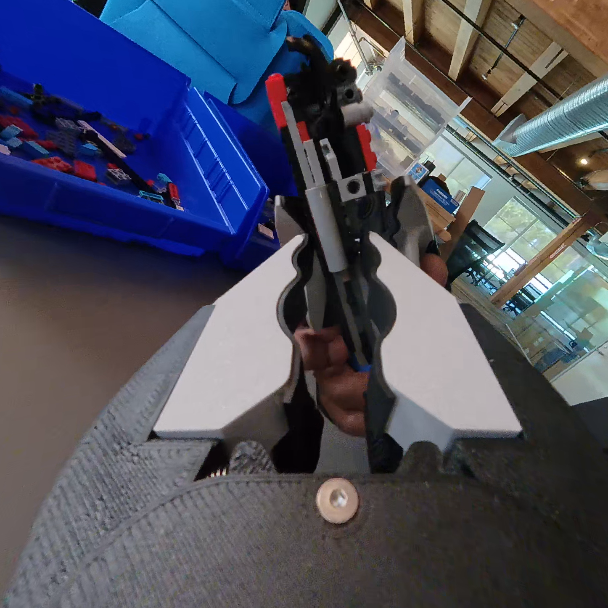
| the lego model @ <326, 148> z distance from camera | 12.2 cm. |
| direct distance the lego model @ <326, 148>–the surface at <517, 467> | 11.2 cm. |
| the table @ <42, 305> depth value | 22.6 cm. |
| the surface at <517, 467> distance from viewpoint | 5.8 cm. |
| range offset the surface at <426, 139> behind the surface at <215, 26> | 101.1 cm. |
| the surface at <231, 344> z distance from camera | 8.5 cm. |
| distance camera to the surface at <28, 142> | 30.7 cm. |
